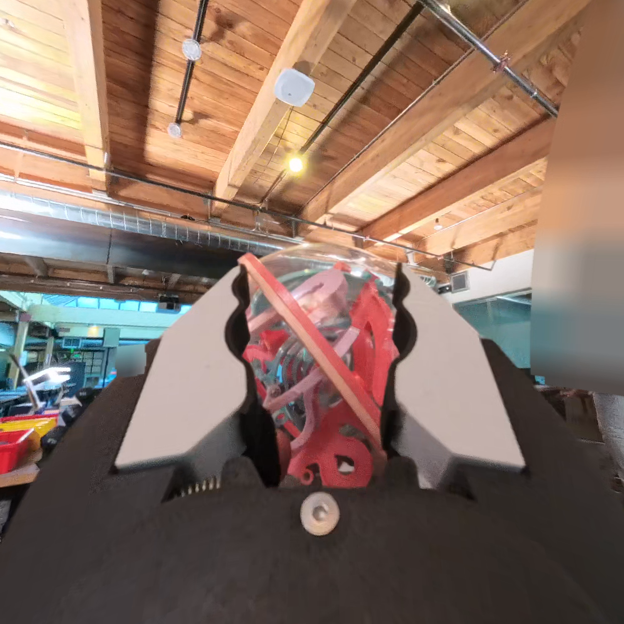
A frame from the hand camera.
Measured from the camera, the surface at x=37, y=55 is 2.32 m away.
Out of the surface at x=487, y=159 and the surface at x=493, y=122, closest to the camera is the surface at x=493, y=122.
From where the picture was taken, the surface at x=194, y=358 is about 0.09 m away.
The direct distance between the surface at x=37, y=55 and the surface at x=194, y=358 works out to 3.60 m.
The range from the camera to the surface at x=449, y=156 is 3.42 m.
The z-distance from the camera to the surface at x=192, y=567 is 0.05 m.
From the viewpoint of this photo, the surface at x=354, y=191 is 3.46 m away.
